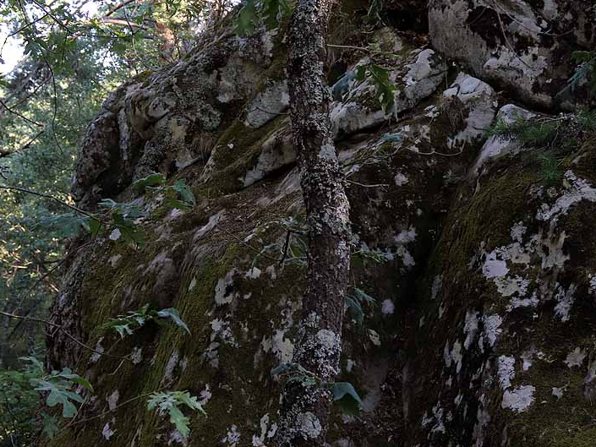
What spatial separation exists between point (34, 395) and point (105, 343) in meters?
3.56

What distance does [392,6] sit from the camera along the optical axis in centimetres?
609

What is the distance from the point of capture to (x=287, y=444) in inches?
101

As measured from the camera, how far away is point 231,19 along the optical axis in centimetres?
716

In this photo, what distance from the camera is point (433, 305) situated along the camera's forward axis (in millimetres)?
4090

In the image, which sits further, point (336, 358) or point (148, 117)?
point (148, 117)

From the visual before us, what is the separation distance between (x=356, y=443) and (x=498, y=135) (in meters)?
2.28

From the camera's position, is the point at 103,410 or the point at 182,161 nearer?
the point at 103,410

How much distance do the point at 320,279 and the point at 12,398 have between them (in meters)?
8.48

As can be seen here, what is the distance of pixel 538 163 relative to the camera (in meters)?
3.98

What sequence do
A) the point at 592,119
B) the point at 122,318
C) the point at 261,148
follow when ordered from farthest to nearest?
the point at 261,148 → the point at 592,119 → the point at 122,318

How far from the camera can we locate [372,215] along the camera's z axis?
14.8 feet

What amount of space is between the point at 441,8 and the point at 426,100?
857 mm

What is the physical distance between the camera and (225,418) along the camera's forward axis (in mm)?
3873

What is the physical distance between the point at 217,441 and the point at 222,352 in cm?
57

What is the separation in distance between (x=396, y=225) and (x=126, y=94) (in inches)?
211

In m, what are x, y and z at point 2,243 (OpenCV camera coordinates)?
(-6.83, 0.48, 13.60)

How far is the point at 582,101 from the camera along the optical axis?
4598mm

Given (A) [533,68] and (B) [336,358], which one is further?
(A) [533,68]

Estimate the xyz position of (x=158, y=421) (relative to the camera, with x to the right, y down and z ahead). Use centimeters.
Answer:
(-93, 131, 407)

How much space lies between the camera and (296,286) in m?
4.22

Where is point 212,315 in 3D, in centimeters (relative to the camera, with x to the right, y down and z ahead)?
(-61, 65, 430)

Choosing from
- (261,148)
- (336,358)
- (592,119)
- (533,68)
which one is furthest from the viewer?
(261,148)
